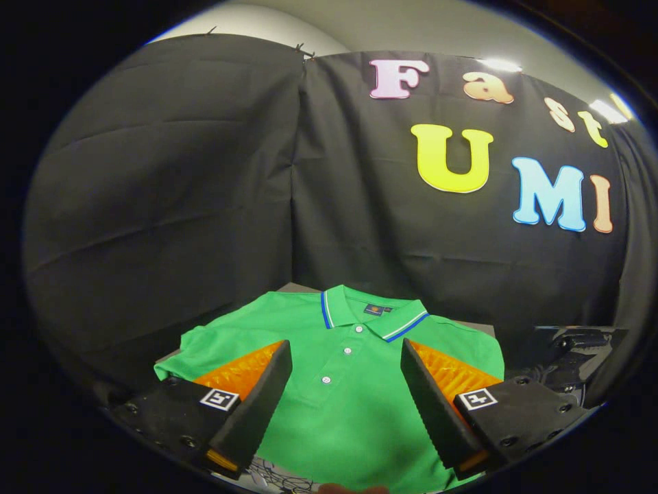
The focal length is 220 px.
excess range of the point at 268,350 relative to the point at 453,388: 56 mm
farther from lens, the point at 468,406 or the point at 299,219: The point at 299,219
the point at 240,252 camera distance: 758 mm
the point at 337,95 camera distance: 755 mm
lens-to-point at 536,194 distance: 556 mm
